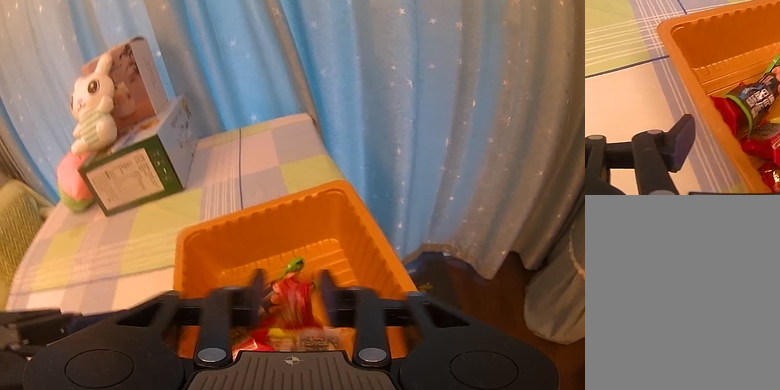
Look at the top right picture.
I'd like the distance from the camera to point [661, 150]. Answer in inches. about 3.9 in
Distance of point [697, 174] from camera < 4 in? no
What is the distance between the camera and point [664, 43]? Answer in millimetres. about 263 mm
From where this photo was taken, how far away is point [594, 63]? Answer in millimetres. about 325 mm
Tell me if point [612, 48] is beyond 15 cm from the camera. yes
